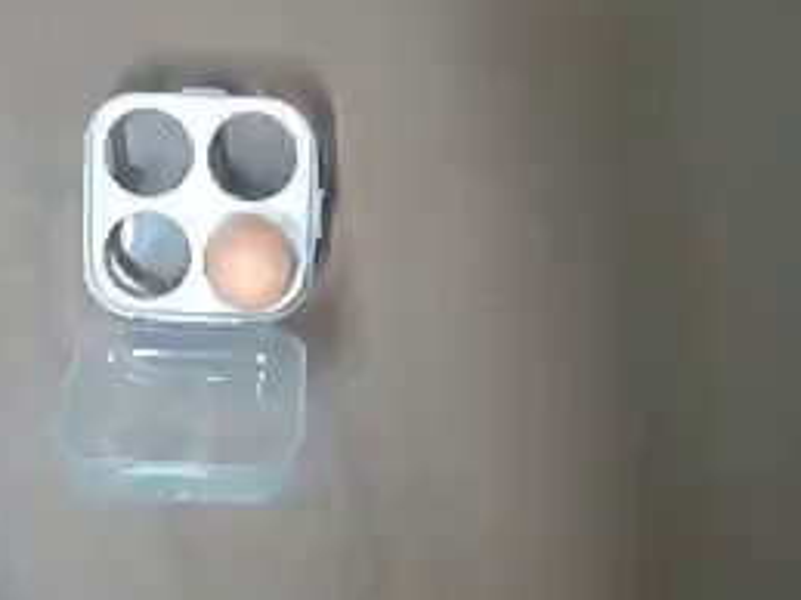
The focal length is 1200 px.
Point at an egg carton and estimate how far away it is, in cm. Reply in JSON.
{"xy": [180, 159], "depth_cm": 55.3}
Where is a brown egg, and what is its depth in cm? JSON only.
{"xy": [248, 252], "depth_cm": 53.4}
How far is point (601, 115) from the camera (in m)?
0.553
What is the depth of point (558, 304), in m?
0.572
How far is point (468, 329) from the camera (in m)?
0.577
